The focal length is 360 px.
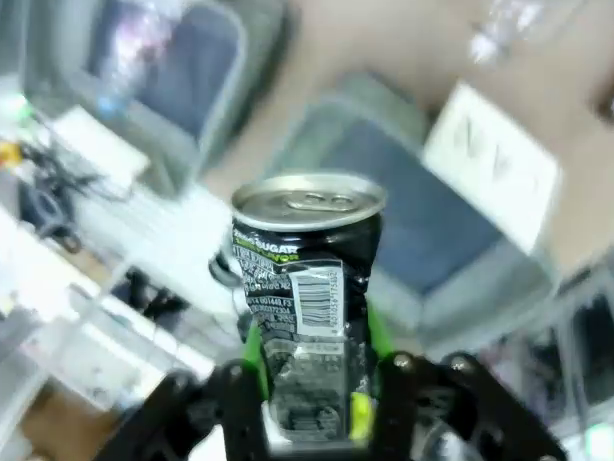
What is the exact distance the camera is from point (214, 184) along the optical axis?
0.45 meters

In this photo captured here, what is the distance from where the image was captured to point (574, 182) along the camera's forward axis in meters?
0.31

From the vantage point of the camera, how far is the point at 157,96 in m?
0.39

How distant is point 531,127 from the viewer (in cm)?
29.8

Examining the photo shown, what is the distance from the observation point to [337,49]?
0.31 m

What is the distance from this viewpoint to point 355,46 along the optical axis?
306mm

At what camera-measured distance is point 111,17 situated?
13.12 inches

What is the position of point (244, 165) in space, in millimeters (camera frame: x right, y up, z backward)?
(-74, 77, -425)

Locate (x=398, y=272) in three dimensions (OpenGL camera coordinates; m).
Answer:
(0.114, -0.052, -0.446)

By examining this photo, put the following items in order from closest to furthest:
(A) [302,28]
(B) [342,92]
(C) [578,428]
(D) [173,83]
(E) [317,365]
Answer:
(E) [317,365]
(B) [342,92]
(A) [302,28]
(D) [173,83]
(C) [578,428]

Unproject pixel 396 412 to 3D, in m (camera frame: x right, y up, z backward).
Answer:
(0.023, -0.047, -0.084)

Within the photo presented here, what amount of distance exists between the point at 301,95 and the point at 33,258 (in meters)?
0.91

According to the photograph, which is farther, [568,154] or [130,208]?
[130,208]

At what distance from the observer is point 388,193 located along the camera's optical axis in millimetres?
385

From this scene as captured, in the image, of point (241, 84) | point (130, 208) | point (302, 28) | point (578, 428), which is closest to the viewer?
point (241, 84)

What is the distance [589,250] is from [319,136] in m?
0.35

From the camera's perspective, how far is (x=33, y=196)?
0.76 m

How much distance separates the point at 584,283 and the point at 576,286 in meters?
0.04

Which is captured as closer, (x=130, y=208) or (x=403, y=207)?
(x=403, y=207)

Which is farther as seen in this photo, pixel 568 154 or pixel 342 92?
pixel 568 154

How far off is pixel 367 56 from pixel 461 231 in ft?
0.70

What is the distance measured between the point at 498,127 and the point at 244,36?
214mm

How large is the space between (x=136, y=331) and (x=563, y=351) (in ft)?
5.54
